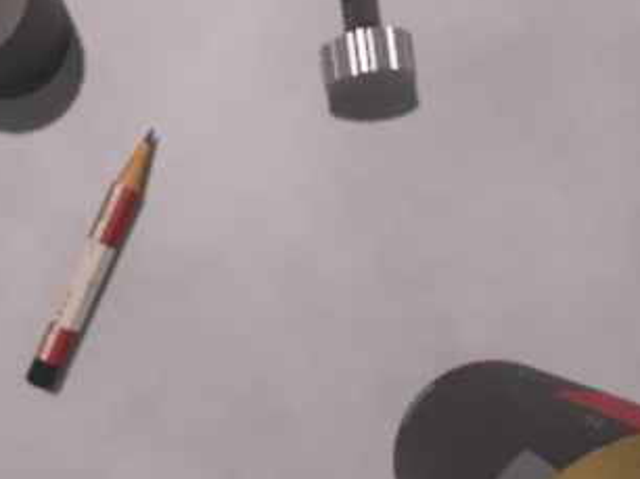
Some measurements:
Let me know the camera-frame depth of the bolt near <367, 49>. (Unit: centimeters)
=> 21.4
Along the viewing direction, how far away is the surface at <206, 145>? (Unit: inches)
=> 9.4
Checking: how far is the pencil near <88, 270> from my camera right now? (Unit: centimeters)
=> 22.5
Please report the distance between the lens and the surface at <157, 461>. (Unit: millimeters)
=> 231
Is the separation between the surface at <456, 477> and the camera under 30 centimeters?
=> Yes.
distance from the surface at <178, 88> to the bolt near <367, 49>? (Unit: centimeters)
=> 6.5
